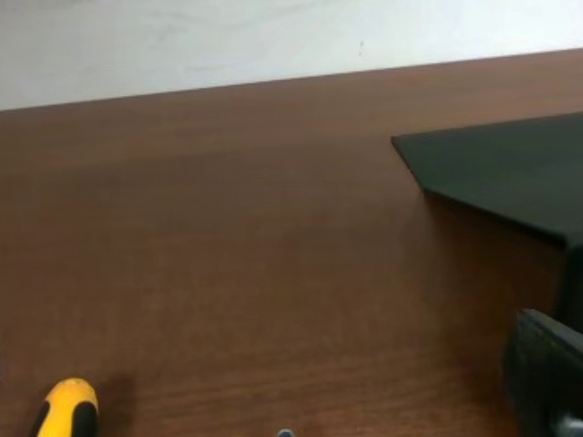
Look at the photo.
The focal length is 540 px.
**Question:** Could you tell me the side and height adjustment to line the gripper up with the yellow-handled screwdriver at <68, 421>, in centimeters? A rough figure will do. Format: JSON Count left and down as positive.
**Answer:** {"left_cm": 8, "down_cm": 14}

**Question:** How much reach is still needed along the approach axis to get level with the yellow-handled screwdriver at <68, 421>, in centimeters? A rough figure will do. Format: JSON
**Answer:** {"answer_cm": 9}

